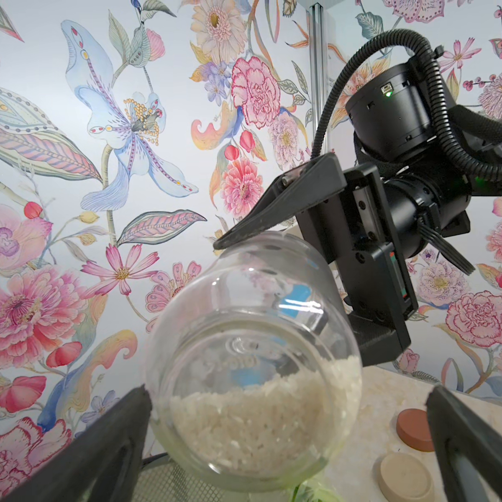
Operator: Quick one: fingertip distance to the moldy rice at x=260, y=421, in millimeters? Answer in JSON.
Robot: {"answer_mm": 11}
